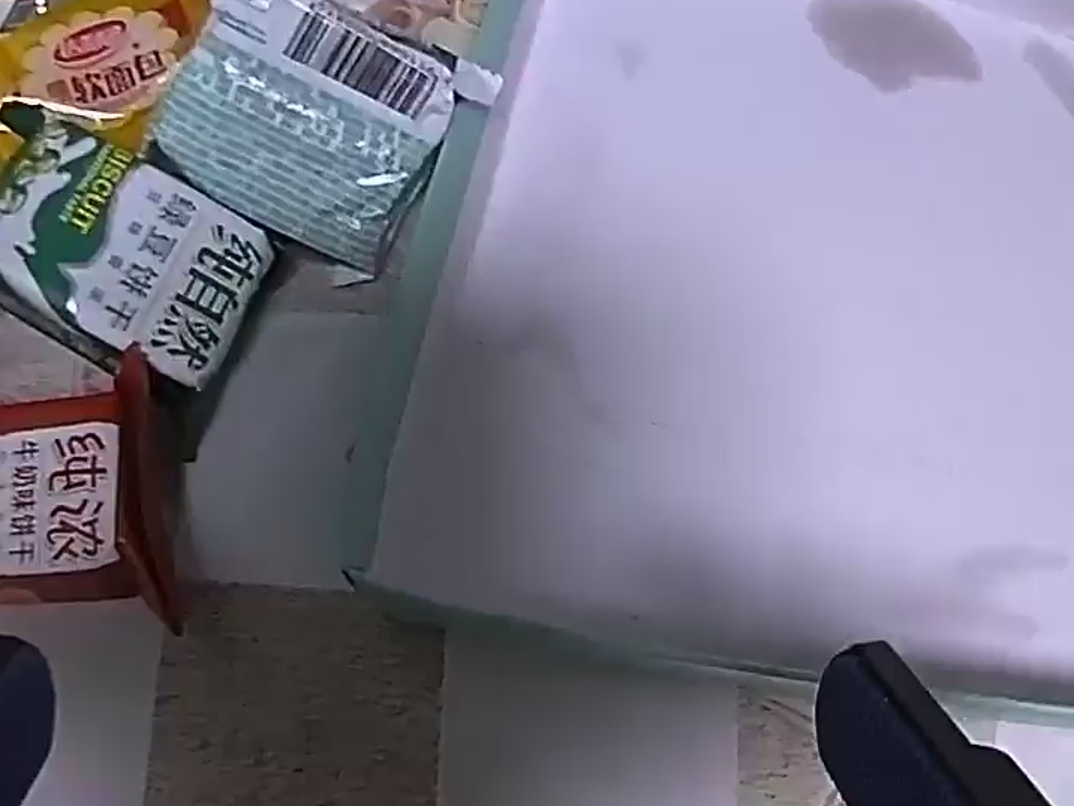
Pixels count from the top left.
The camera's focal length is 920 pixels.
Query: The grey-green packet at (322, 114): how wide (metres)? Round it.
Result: 0.06 metres or so.
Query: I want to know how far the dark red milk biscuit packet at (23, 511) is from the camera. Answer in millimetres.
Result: That's 180 millimetres.
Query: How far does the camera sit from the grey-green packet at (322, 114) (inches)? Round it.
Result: I'd say 8 inches.
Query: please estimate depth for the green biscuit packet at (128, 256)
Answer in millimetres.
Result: Around 193 millimetres.
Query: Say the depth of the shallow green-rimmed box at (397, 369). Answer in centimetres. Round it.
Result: I'd estimate 19 centimetres.
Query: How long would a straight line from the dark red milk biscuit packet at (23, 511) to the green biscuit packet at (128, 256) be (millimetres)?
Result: About 60 millimetres, straight-line.
